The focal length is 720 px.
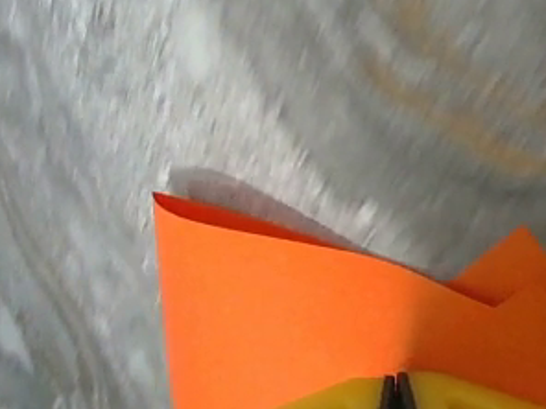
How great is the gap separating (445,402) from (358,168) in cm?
3.0

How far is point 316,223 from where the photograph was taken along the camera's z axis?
10.2cm

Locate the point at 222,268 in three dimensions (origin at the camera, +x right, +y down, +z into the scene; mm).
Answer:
(-7, 10, 116)

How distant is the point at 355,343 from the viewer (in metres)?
0.099

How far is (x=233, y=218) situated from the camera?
0.377 feet

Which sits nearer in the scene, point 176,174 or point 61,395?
point 176,174

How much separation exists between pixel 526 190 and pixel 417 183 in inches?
0.59

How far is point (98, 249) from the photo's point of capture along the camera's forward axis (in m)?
0.156

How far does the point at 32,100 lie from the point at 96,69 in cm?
3.0

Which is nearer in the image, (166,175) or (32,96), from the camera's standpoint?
(166,175)

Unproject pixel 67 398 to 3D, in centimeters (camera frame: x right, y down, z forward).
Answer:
(-4.9, 4.7, 19.0)

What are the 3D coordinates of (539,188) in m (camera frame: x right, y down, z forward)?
(0.028, -0.002, 0.073)

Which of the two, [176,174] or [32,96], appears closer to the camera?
[176,174]

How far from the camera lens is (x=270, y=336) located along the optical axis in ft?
0.367

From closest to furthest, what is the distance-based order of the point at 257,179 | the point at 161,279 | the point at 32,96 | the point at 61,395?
the point at 257,179, the point at 161,279, the point at 32,96, the point at 61,395

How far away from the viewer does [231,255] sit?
0.113 metres

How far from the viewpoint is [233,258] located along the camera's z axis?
0.113 metres

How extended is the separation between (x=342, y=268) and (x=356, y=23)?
3.3 cm

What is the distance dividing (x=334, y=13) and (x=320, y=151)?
1.9 cm

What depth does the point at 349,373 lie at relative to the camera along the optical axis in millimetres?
102

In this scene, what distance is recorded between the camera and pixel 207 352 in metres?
0.125

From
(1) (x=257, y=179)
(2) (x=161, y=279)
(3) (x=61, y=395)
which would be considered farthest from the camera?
(3) (x=61, y=395)

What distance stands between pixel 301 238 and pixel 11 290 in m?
0.120
